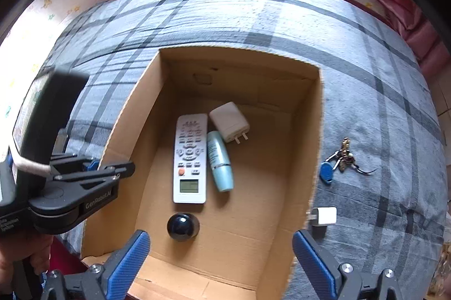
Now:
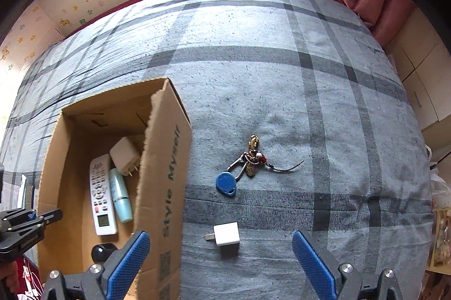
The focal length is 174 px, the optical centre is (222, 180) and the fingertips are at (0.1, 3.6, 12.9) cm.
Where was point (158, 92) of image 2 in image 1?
[319, 79]
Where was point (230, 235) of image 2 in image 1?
[329, 217]
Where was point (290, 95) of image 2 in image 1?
[370, 113]
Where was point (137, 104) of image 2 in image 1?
[267, 75]
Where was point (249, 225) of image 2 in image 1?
[337, 212]
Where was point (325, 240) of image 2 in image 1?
[380, 235]
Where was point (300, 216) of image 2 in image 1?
[369, 212]
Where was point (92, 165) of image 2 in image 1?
[181, 122]
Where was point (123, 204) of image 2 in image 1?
[225, 172]
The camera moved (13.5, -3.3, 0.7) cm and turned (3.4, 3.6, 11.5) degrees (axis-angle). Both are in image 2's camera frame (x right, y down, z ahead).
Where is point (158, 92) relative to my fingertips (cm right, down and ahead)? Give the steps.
Same point in image 1: (319, 79)
Lens distortion: too large to triangulate
Estimated depth ≈ 14.4 cm
Right of the camera ≈ -6.1 cm
Down from the camera ≈ -8.5 cm
From the fingertips = (right, down, depth) - fingertips = (-6.1, -8.5, 14.4) - (0.1, 3.6, 12.9) = (-6.2, -12.1, 1.5) cm
Between the fingers? no
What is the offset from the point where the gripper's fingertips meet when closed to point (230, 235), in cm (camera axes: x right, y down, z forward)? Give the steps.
Same point in image 1: (329, 217)
Lens distortion: too large to triangulate
Estimated depth ≈ 20.4 cm
Right of the camera ≈ 0.9 cm
Down from the camera ≈ 6.6 cm
From the fingertips = (right, down, depth) - fingertips = (0.9, 6.6, 20.4) - (0.1, 3.6, 12.9) = (0.8, 3.0, 7.5) cm
Between the fingers? no
